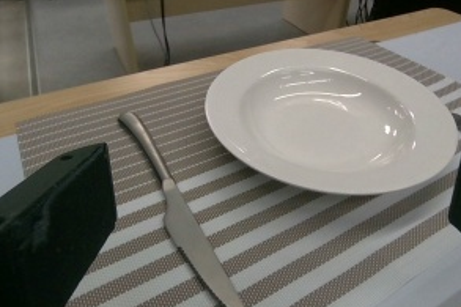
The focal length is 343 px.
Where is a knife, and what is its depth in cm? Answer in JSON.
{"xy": [183, 220], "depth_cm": 24.1}
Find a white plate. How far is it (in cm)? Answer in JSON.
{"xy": [329, 118], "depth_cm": 33.4}
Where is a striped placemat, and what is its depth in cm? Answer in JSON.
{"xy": [320, 251], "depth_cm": 23.0}
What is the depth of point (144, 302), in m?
0.200
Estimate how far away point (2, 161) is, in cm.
28.6
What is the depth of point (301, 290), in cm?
20.9
